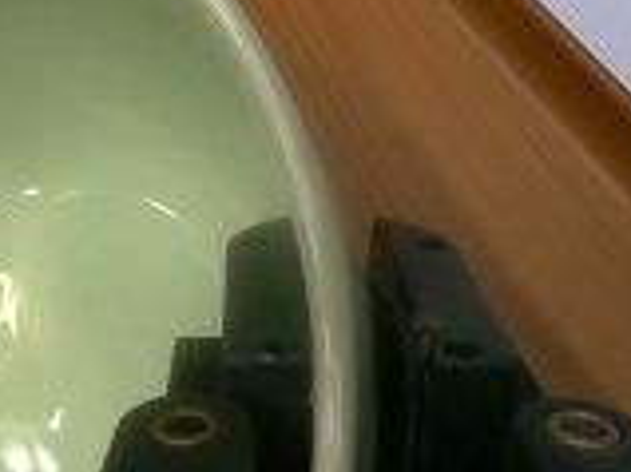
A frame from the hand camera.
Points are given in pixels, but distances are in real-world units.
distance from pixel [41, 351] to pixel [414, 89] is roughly 9.1 centimetres
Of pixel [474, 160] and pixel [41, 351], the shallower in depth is pixel [41, 351].
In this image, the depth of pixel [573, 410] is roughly 7.3 centimetres.
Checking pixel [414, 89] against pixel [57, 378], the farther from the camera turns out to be pixel [414, 89].
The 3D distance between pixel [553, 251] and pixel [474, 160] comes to 2.3 centimetres.
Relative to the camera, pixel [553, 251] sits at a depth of 16.1 centimetres.
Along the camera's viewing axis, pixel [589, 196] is 16.4 centimetres out.
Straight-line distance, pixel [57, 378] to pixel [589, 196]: 10.1 centimetres.
